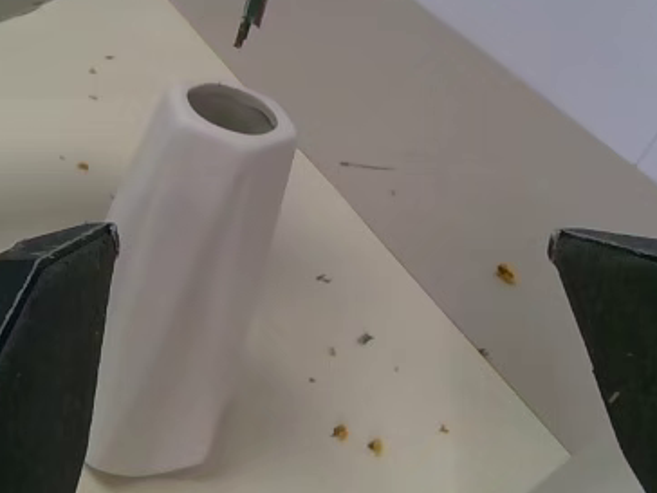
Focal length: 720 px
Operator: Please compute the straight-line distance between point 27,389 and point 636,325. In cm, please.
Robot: about 6.7 cm
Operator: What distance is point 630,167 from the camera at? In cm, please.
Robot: about 74.7 cm
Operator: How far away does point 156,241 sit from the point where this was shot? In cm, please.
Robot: about 22.4 cm
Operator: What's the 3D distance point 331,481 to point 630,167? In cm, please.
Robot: about 55.7 cm
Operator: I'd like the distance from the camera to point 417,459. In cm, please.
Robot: about 35.6 cm
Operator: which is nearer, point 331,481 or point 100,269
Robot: point 100,269
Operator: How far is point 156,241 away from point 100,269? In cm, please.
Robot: about 13.1 cm
